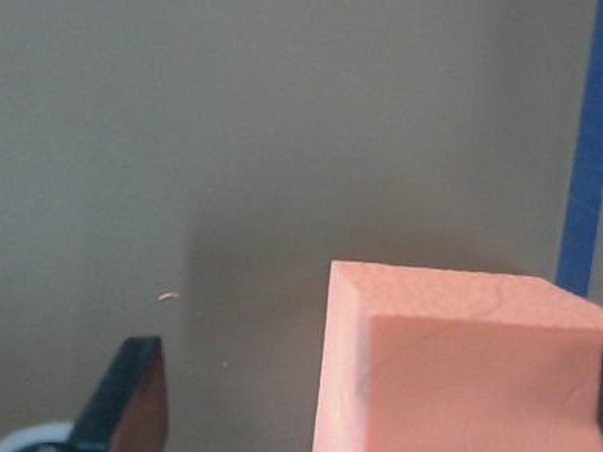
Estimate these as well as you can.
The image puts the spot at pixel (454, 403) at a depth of 14 cm.
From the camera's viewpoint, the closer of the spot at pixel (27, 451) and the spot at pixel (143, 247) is the spot at pixel (27, 451).
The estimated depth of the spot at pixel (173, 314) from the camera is 20 cm.
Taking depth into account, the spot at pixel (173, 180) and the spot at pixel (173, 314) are 4 cm apart.
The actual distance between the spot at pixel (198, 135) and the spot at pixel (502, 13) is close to 9 cm.
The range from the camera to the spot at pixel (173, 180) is 20 cm.
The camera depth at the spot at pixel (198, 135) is 20 cm.
